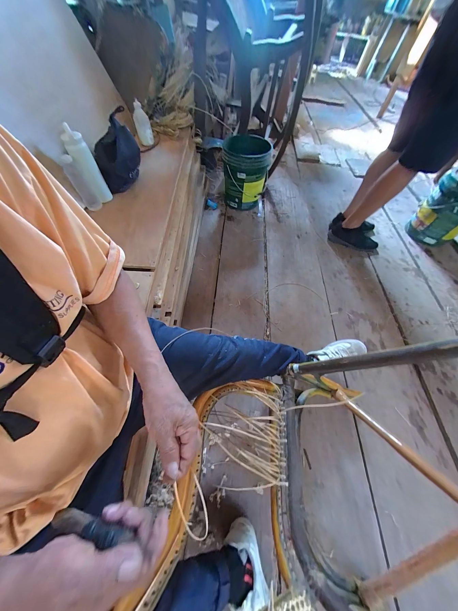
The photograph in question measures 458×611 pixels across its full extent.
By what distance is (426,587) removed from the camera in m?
0.55

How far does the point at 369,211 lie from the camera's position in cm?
103.5

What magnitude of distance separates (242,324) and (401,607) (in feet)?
3.06

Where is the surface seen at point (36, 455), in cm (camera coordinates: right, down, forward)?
(-22.0, 17.1, 22.0)

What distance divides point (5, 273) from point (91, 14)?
72.80 inches

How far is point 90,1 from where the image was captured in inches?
39.69

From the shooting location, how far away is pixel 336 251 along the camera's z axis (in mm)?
1198

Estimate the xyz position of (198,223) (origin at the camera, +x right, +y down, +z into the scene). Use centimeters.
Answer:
(-18.5, -49.0, 115.6)

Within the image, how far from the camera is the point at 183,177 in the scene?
1102mm

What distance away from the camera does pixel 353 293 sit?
1.04 metres

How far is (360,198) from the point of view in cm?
106.0

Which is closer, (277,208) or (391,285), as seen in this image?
(391,285)

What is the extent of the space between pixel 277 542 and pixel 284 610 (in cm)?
8.9

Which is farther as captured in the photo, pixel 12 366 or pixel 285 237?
pixel 285 237

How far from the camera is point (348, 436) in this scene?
2.359ft

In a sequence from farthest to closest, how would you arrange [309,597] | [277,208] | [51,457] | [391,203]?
[391,203] → [277,208] → [309,597] → [51,457]

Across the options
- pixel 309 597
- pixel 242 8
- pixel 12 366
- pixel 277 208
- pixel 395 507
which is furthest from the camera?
pixel 277 208

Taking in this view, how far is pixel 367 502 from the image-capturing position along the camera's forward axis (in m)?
0.62

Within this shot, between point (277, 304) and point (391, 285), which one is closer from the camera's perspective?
point (277, 304)

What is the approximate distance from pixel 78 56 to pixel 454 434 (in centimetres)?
197.3

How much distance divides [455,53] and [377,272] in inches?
31.99

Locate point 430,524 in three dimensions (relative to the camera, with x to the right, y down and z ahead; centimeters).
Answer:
(60.2, 65.2, 57.4)

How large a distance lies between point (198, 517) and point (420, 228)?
1.85 metres
